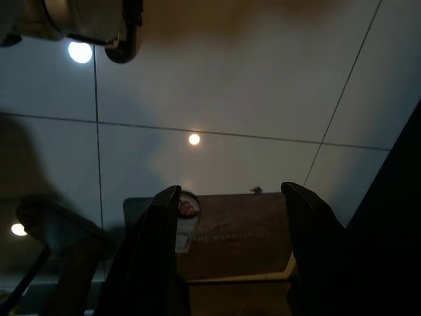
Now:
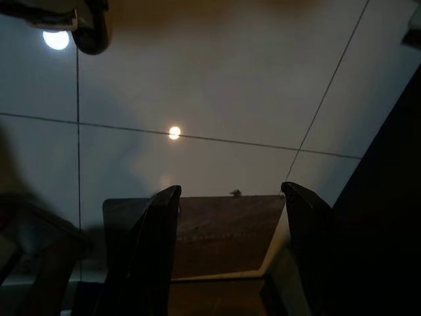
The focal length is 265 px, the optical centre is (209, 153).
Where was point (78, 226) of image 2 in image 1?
[100, 226]
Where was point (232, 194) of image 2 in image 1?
[253, 191]
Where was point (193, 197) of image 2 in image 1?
[213, 195]
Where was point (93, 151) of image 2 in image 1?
[113, 150]
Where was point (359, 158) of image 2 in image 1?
[388, 149]
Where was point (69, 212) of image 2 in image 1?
[91, 212]
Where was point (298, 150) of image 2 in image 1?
[321, 143]
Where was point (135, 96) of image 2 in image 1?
[152, 93]
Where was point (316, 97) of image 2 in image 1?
[337, 87]
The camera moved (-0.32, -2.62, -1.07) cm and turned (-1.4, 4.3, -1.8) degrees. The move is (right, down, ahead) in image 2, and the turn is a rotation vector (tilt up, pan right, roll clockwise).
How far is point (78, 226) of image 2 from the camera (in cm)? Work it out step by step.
Same point in image 1: (100, 226)
Lens distortion: small
Corrected for the turn = (100, 226) rotated by (1.4, -4.3, 1.8) degrees = (75, 218)
Shift in y = 218 − 226 = -8 px, too small to triangulate
Depth by eye ≈ 74.7 cm
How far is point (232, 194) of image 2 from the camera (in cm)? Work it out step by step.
Same point in image 1: (253, 191)
Lens distortion: small
Corrected for the turn = (253, 191) rotated by (1.4, -4.3, 1.8) degrees = (232, 185)
Shift in y = 185 − 194 = -9 px, too small to triangulate
Depth by eye ≈ 79.5 cm
